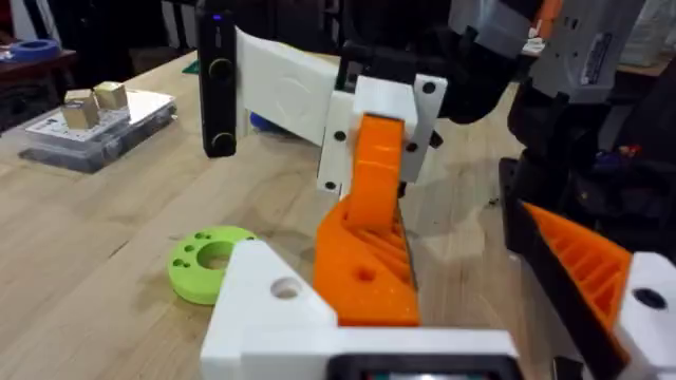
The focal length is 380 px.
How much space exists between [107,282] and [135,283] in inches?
1.02

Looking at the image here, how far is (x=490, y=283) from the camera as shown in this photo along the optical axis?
37.6 cm

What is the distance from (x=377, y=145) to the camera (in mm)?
163

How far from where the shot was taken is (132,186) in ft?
1.549

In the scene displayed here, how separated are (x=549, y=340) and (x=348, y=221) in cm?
26.9

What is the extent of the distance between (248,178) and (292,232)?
119 millimetres

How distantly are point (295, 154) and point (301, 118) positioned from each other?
288mm

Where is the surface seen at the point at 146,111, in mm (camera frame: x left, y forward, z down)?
(278, 567, -122)

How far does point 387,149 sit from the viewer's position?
0.527 ft

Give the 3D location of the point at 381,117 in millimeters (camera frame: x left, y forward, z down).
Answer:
(-22, 177, -35)

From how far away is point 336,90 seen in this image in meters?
0.234

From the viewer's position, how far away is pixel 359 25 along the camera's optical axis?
30.0cm

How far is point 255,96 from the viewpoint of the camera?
286 mm

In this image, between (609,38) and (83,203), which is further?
(83,203)

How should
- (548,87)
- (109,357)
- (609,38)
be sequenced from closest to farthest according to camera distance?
(109,357) → (609,38) → (548,87)

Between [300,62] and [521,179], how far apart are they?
1.027 feet

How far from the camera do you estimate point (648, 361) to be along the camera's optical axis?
3.42 inches

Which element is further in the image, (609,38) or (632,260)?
(609,38)

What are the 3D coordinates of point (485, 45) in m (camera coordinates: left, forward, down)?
(-0.113, 0.289, -0.111)

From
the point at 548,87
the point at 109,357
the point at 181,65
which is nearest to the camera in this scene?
the point at 109,357

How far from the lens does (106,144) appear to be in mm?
493

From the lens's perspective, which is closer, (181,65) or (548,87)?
(548,87)

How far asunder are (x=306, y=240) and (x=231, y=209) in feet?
0.335
